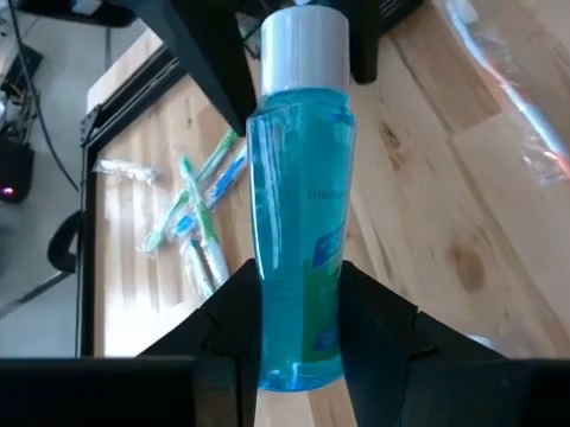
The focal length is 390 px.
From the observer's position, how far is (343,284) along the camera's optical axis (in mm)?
91

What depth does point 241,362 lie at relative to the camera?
66 millimetres

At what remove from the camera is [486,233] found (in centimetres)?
27.3

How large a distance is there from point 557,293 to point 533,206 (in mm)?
57

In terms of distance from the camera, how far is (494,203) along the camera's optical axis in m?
0.275

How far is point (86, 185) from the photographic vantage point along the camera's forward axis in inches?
24.23

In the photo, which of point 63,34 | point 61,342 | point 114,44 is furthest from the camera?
point 63,34

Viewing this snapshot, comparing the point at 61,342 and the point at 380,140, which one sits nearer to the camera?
the point at 380,140

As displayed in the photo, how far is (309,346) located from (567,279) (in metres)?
0.227

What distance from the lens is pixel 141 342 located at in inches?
17.78

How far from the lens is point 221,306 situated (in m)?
0.076

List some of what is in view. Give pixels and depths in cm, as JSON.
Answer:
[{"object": "small teal bottle", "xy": [301, 214], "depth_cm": 8.5}, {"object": "white cap", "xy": [303, 49], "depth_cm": 8.8}]

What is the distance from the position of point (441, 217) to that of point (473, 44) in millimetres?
146

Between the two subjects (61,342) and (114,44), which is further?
(114,44)

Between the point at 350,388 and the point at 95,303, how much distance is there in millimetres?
535

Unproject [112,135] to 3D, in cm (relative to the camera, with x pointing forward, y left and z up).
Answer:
(63.5, 29.2, 13.1)

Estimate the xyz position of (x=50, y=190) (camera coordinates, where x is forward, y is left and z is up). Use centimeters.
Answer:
(281.2, 177.4, 17.4)

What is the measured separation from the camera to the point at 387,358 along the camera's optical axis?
6.9 cm
